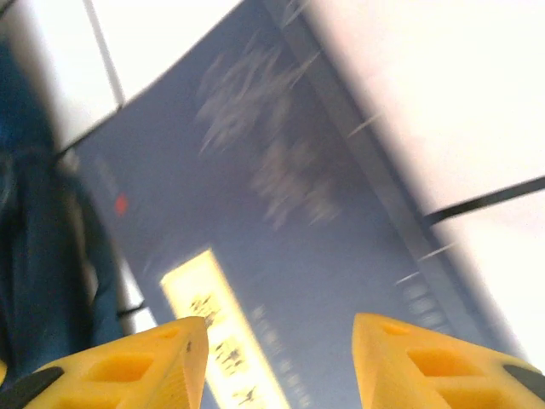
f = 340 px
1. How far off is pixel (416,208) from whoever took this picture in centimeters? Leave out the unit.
11.7
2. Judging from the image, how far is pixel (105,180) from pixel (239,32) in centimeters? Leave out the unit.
9.5
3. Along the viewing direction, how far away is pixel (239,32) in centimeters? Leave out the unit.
13.3
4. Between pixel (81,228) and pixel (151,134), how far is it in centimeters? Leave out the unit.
7.6
